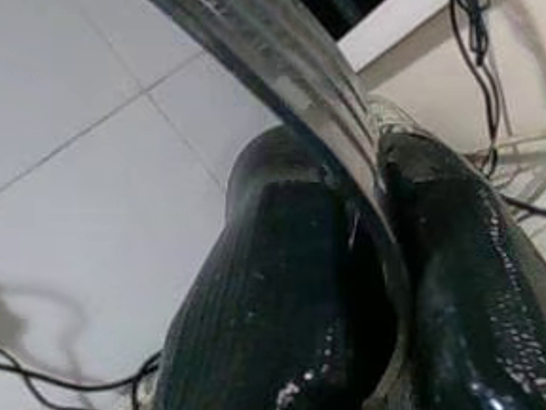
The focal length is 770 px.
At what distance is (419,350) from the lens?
65 millimetres

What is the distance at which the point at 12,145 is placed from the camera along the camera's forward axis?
83.3 centimetres

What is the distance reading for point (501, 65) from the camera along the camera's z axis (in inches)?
24.48

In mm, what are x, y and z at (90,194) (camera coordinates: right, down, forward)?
(-202, -14, 850)

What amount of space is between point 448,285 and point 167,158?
32.92 inches

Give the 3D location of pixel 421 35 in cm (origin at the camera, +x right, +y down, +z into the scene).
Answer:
(13.4, -15.4, 67.7)

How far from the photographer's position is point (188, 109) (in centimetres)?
90.5

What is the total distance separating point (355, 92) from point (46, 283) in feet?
2.56

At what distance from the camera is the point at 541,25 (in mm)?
561

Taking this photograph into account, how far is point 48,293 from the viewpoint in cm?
81.5

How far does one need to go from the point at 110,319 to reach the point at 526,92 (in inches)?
19.00

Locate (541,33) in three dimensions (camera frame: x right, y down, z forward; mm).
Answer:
(204, -130, 565)

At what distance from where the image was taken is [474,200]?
0.07m

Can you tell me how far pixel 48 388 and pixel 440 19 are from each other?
0.52 m

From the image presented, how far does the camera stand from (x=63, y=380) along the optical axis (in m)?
0.80

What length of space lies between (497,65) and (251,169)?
59.1 centimetres

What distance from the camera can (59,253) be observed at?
82.7cm
